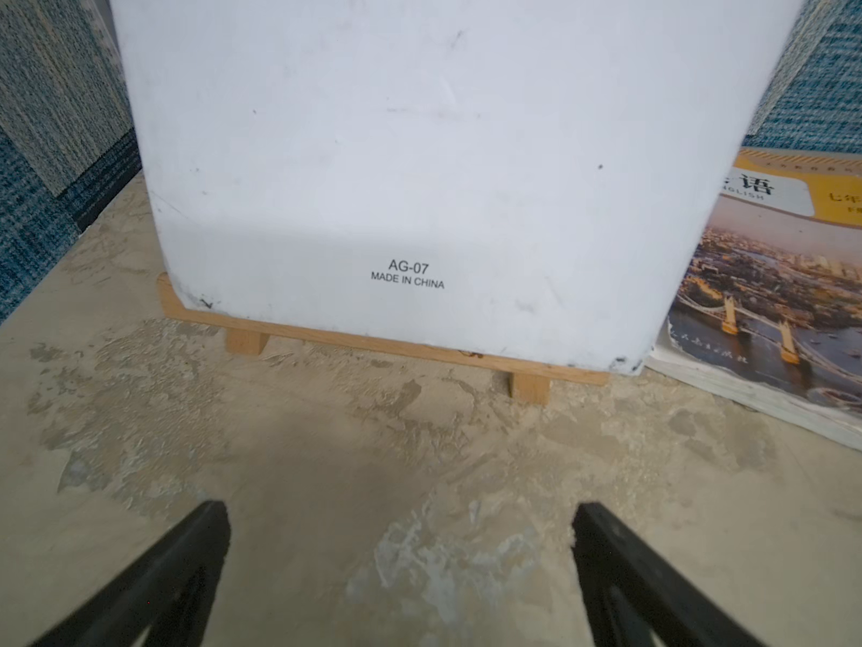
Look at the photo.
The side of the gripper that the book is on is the right.
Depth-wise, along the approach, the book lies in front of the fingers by 113 millimeters.
